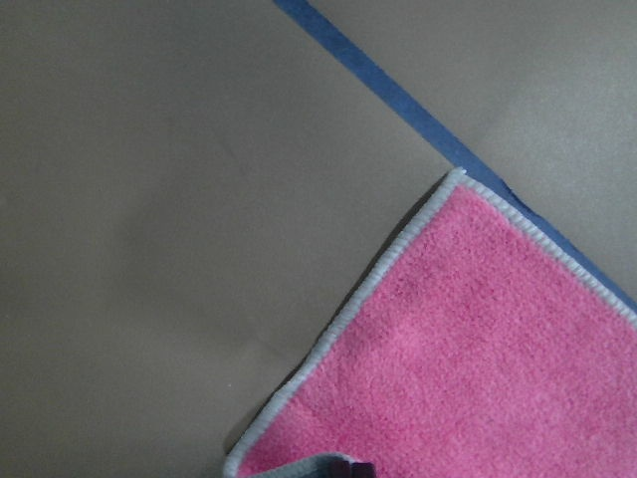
Q: Find the distance between the surface at (351, 151) and the camera. [cm] Roughly is fine. Return JSON.
A: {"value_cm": 20}
Q: Find the distance between the surface at (180, 306) and the camera. [cm] Roughly is fine. Return JSON.
A: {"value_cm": 19}
Q: Find the distance between the surface at (23, 383) and the camera. [cm] Roughly is fine. Return JSON.
A: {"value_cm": 18}
